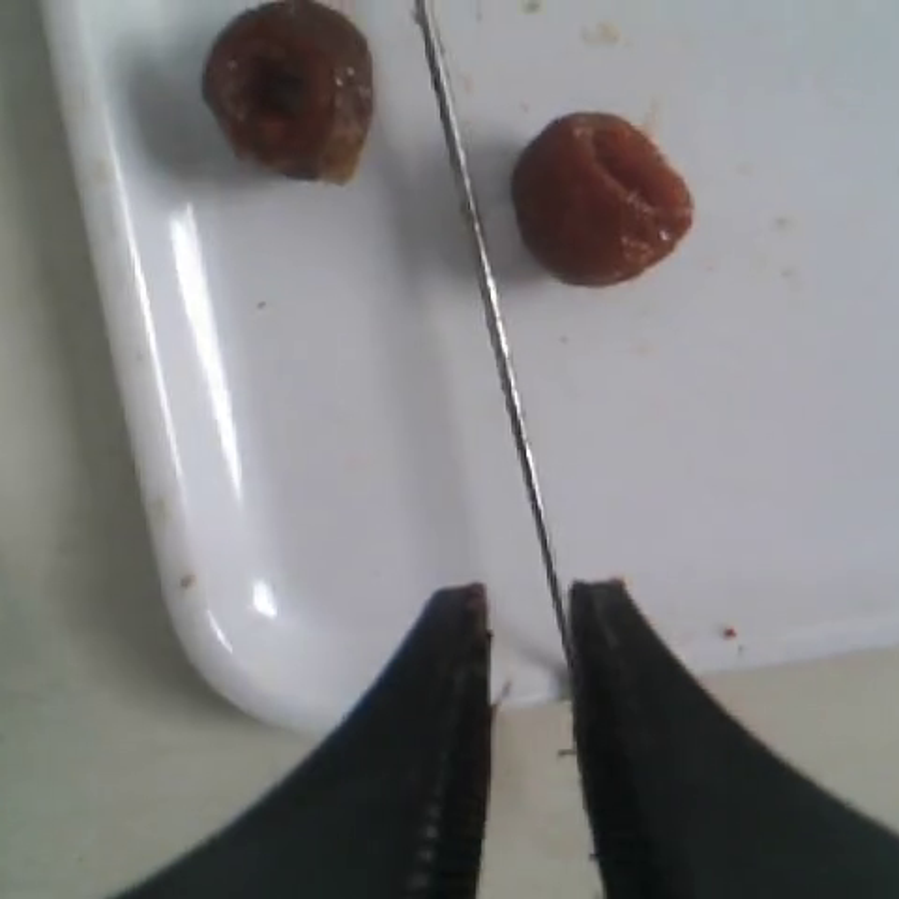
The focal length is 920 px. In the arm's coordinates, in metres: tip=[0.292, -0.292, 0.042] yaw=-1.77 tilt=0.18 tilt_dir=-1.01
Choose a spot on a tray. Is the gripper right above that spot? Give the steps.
Tray: at (830, 435)
Where the gripper would land: (483, 512)
Gap right in the picture ≈ 0.067 m
Gap up in the picture ≈ 0.012 m
Picture right, in the arm's axes = (cos(yaw), sin(yaw)) = (cos(-1.77), sin(-1.77)) = (-0.198, -0.980)
Picture up, in the arm's axes = (-sin(yaw), cos(yaw)) = (0.980, -0.198)
Move = gap right × picture right + gap up × picture up = 0.067 × (-0.198, -0.980) + 0.012 × (0.980, -0.198) = (-0.002, -0.068) m
New position = tip + move = (0.292, -0.292) + (-0.002, -0.068) = (0.290, -0.360) m
Length of the move = √((-0.002)² + (-0.068)²) = 0.068 m
Lined up (within 0.02 m)? 0.068 ≥ 0.02, so no
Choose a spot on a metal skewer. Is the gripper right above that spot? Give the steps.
Metal skewer: at (435, 55)
Where the gripper would land: (483, 512)
Gap right in the picture ≈ -0.007 m
Gap up in the picture ≈ 0.080 m
Picture right, in the arm's axes = (cos(yaw), sin(yaw)) = (cos(-1.77), sin(-1.77)) = (-0.198, -0.980)
Picture up, in the arm's axes = (-sin(yaw), cos(yaw)) = (0.980, -0.198)
Move = gap right × picture right + gap up × picture up = -0.007 × (-0.198, -0.980) + 0.080 × (0.980, -0.198) = (0.080, -0.009) m
New position = tip + move = (0.292, -0.292) + (0.080, -0.009) = (0.372, -0.301) m
Length of the move = √(0.080² + (-0.009)²) = 0.081 m
Lined up (within 0.02 m)? 0.081 ≥ 0.02, so no
